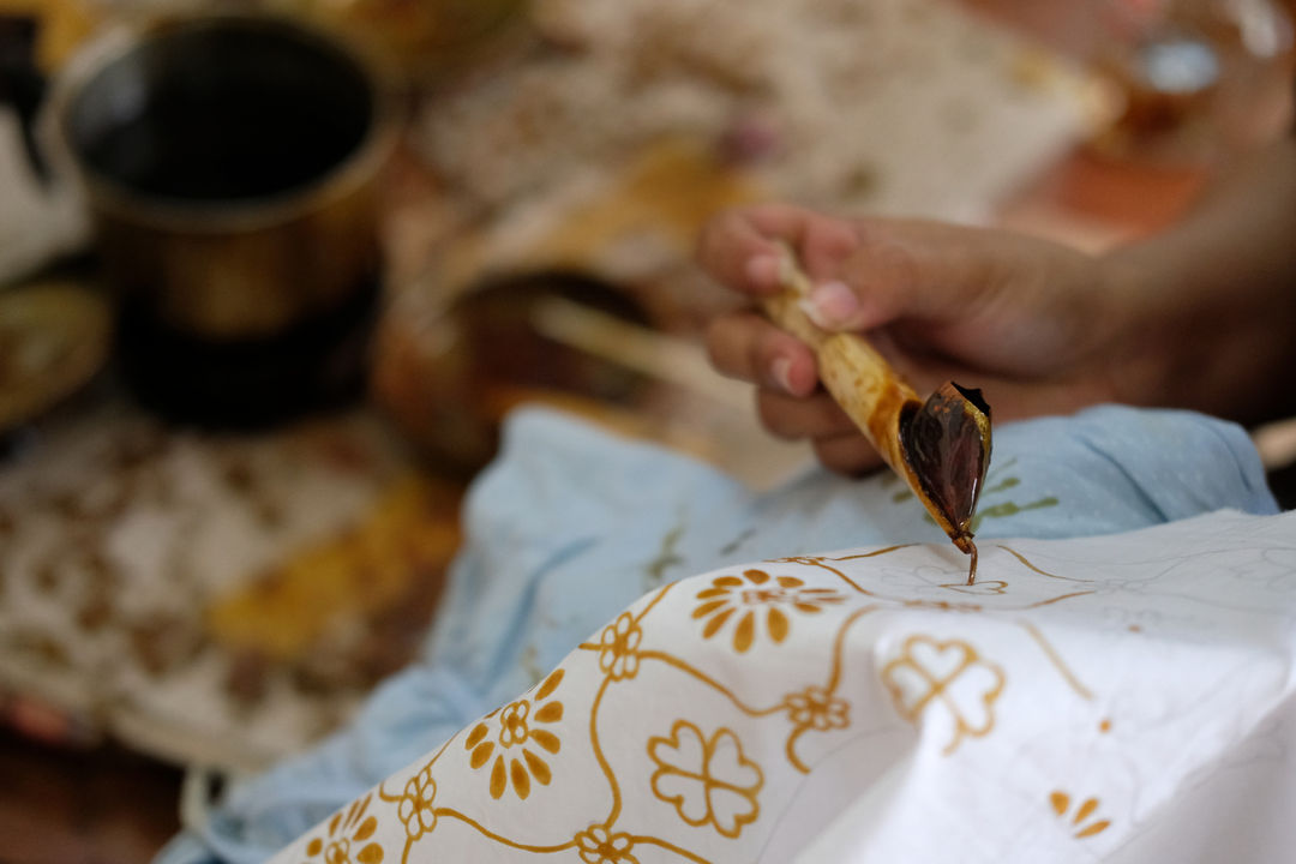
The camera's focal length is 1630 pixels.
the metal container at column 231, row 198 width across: 16cm
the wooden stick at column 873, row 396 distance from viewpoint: 42cm
